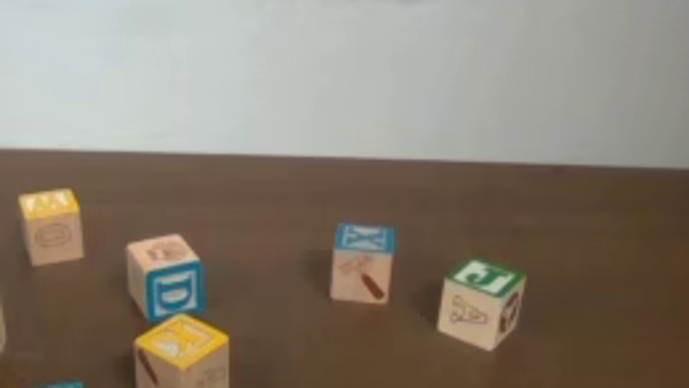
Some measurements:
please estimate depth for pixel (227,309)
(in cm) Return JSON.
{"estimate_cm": 44.3}
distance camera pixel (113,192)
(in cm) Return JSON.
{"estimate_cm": 56.0}
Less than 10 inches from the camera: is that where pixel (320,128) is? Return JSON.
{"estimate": false}
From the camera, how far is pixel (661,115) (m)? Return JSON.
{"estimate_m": 0.632}
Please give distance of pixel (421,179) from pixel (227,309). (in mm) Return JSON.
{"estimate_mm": 210}
